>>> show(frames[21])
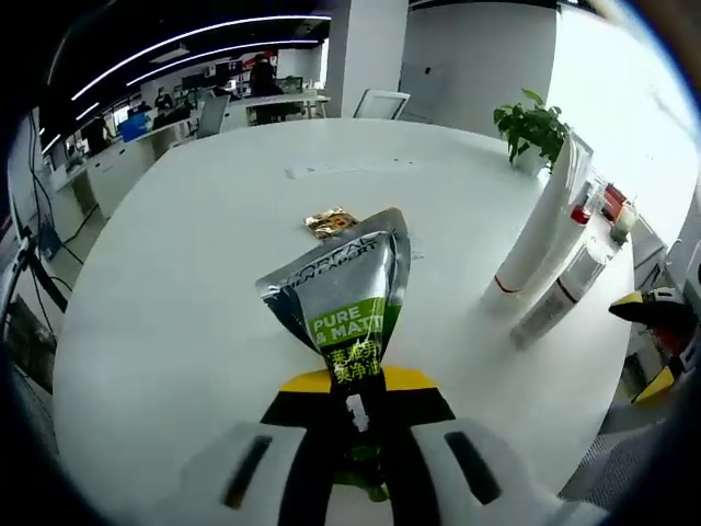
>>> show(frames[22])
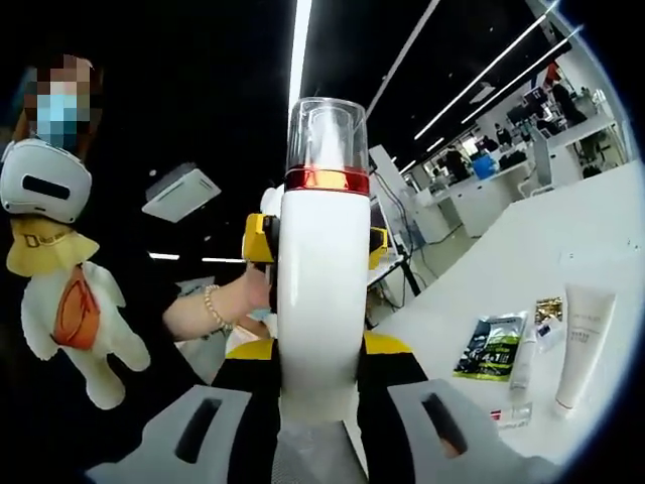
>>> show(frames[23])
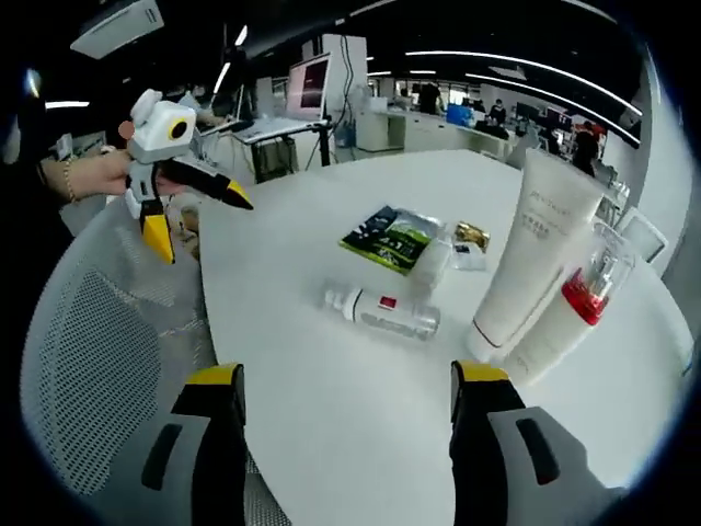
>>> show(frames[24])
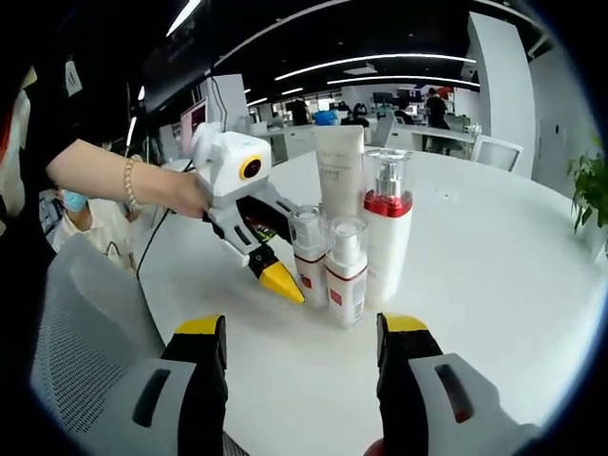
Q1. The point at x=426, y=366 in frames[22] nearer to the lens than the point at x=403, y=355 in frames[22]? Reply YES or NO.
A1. NO.

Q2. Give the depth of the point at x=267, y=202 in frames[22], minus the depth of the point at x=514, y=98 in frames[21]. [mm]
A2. -1266

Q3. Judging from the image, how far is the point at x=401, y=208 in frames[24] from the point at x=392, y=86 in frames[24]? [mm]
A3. 5446

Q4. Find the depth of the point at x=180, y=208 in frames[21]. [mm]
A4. 306

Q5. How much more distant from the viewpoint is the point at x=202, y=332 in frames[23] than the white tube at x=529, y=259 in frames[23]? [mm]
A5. 107

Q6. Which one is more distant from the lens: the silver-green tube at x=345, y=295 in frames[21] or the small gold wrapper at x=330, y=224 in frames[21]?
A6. small gold wrapper

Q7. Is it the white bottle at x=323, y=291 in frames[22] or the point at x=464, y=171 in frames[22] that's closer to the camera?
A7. white bottle at x=323, y=291 in frames[22]

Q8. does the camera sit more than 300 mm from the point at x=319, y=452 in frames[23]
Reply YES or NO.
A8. NO.

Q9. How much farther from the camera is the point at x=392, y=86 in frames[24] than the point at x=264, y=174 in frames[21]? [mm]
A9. 3298

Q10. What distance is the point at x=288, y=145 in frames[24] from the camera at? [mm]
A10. 2966

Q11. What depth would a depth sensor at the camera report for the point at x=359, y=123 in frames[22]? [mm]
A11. 85

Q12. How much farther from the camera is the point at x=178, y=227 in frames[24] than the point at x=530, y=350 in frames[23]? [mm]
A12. 367

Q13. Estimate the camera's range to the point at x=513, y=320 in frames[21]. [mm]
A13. 202

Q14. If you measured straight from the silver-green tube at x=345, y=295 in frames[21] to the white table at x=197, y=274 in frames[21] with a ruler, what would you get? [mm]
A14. 203

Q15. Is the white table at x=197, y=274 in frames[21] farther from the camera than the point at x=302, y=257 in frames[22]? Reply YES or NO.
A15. YES.

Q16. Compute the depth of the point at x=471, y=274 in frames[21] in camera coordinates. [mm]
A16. 248

